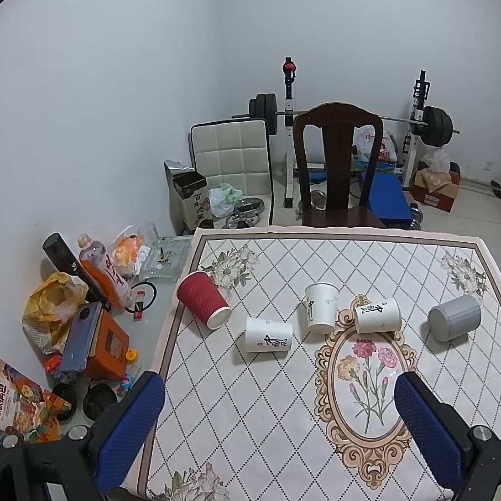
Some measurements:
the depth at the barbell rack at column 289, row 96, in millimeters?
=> Roughly 1672 mm.
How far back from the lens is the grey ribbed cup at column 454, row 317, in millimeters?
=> Roughly 497 mm.
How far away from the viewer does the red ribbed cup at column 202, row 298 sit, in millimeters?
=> Roughly 579 mm.
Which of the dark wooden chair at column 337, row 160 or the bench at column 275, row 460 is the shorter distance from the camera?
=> The bench.
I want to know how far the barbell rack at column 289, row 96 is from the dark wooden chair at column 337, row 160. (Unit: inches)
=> Roughly 36.8 in.
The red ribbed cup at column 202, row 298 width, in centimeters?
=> Roughly 7.8 cm.
